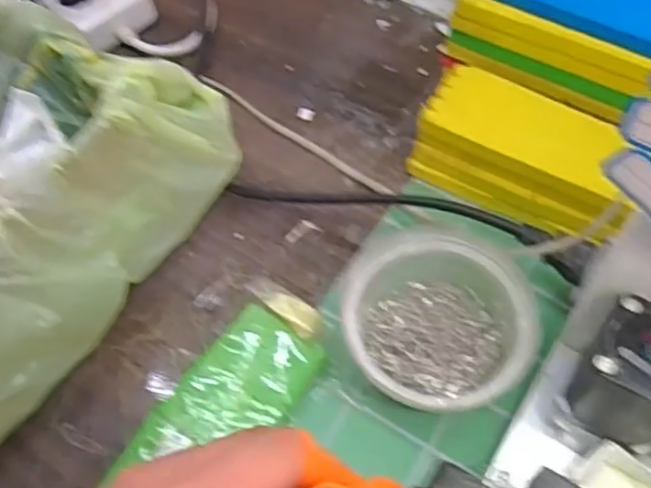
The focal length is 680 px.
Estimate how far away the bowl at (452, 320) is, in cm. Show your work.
Edge pixels: (340, 320), (540, 320)
Real span ≈ 11.1 cm
Apparent span = 540 − 340 = 200 px
Distance = focal length × real span / apparent span = 680 × 11.1 / 200 = 37.7 cm
